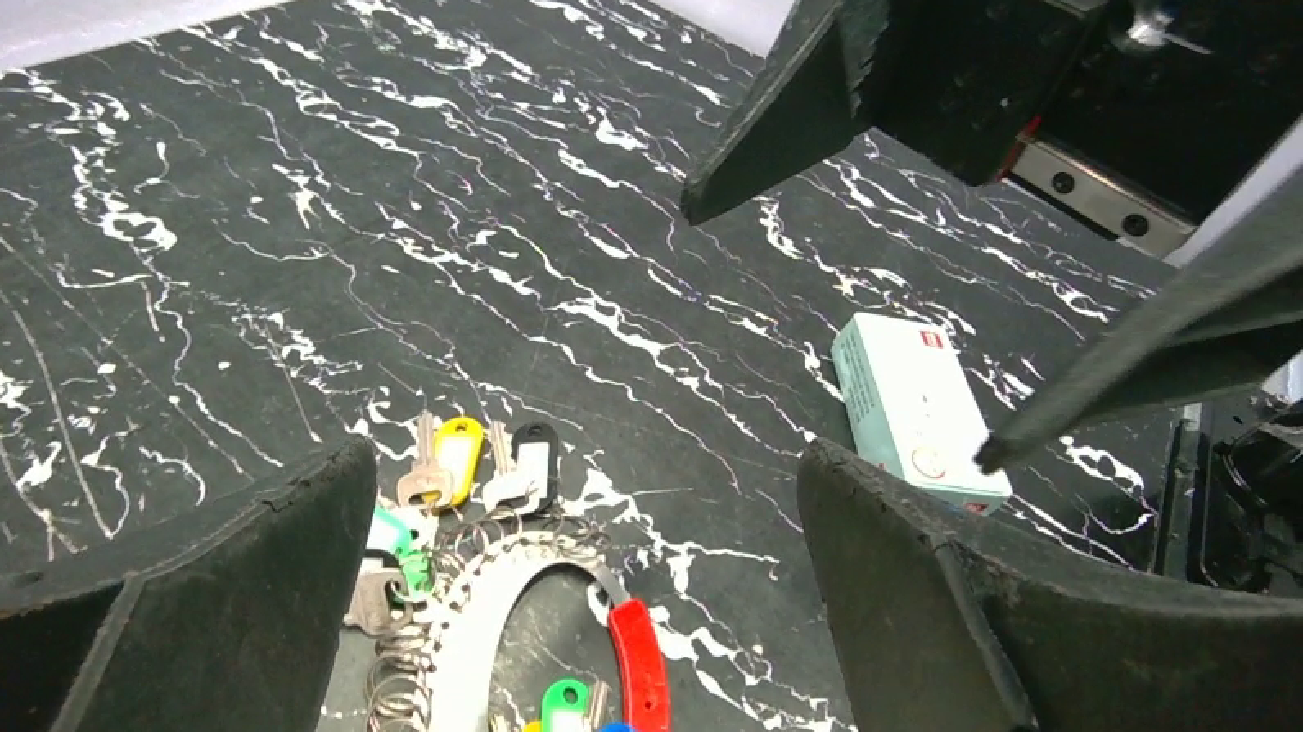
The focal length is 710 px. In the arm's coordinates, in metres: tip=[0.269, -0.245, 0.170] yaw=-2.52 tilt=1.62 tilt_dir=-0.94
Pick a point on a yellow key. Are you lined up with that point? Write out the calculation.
Yellow key: pixel (462, 431)
Spot straight below the gripper: (504, 692)
Gap right in the picture ~ -0.031 m
Gap up in the picture ~ 0.115 m
Picture right, in the arm's axes = (cos(yaw), sin(yaw)) = (cos(-2.52), sin(-2.52)) = (-0.813, -0.582)
Picture up, in the arm's axes = (-sin(yaw), cos(yaw)) = (0.582, -0.813)
Move = gap right * picture right + gap up * picture up = -0.031 * (-0.813, -0.582) + 0.115 * (0.582, -0.813) = (0.092, -0.075) m
Goal = tip + move = (0.269, -0.245) + (0.092, -0.075) = (0.361, -0.320) m
Length of the move = sqrt(0.092**2 + (-0.075)**2) = 0.119 m
Lined up (within 0.02 m)? 0.119 >= 0.02, so no
